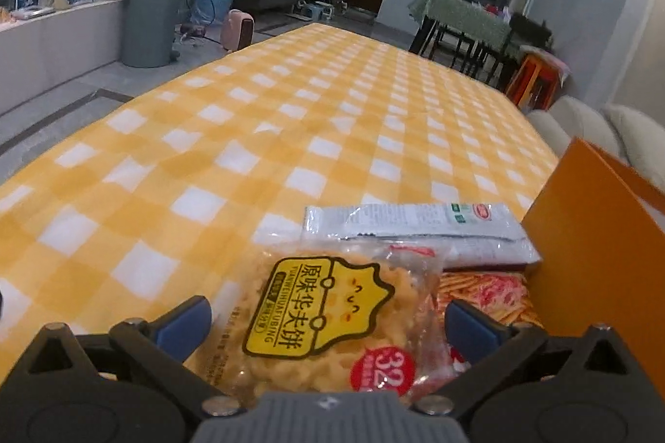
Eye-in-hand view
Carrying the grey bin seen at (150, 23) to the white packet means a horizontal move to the right in the frame.
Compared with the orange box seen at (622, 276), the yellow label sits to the left in the photo.
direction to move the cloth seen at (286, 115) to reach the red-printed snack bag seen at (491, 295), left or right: right
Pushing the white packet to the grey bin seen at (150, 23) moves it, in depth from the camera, farther
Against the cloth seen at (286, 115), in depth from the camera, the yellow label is closer.
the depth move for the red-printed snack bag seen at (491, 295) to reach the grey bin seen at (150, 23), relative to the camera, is farther
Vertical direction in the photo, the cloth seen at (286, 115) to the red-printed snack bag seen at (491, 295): down.
